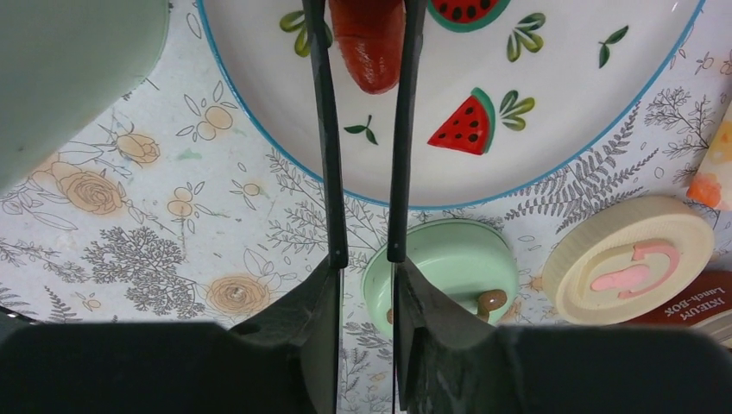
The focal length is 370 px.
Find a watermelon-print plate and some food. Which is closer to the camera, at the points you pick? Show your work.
Watermelon-print plate: at (537, 68), depth ≈ 17.8 cm
Food: at (367, 21), depth ≈ 12.7 cm
Depths: 12.7 < 17.8
Closer to the camera: food
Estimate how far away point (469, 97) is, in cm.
18.2
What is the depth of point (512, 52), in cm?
17.2
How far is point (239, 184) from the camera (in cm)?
20.4
